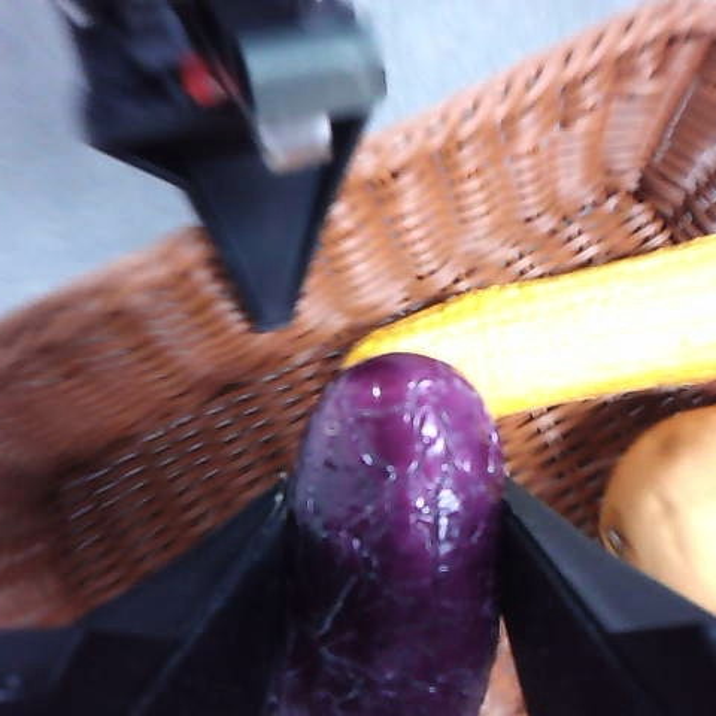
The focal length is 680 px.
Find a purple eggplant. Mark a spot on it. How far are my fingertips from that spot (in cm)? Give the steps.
Where the fingertips would meet: pixel (398, 521), depth ≈ 12.3 cm
Purple eggplant: pixel (397, 485), depth ≈ 9.6 cm
Ahead = object depth - fingertip depth = 9.6 - 12.3 = -2.7 cm
Right of the fingertips ≈ 0.0 cm
Down from the fingertips ≈ -1.2 cm
Distance = √(ahead² + right² + down²) = √((-2.7)² + 0.0² + (-1.2)²) = 3.0 cm
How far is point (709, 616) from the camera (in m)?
0.08
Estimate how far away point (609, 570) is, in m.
0.09
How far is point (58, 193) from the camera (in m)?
0.33
